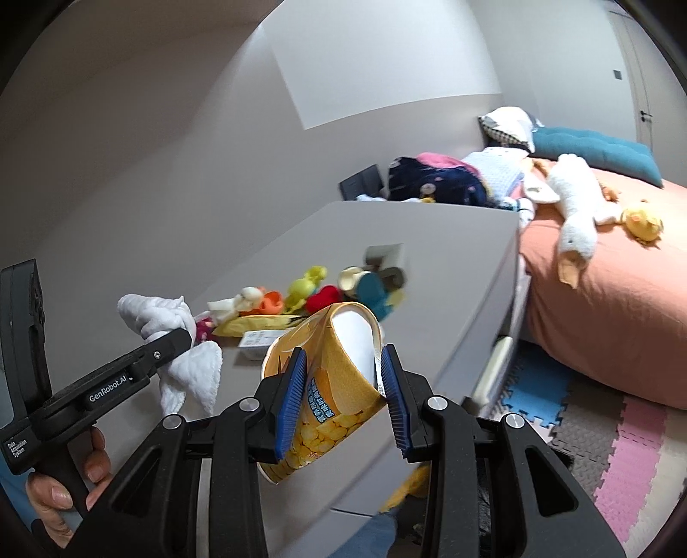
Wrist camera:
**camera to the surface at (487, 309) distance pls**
That's 29.6 centimeters.

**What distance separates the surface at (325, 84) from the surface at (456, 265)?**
About 63.9 centimeters, straight-line.

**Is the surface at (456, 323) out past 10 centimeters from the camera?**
Yes

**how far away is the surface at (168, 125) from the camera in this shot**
The depth is 36.6 centimeters.

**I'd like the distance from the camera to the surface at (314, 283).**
The depth is 35.2 centimeters.

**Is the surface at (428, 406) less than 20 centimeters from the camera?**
Yes

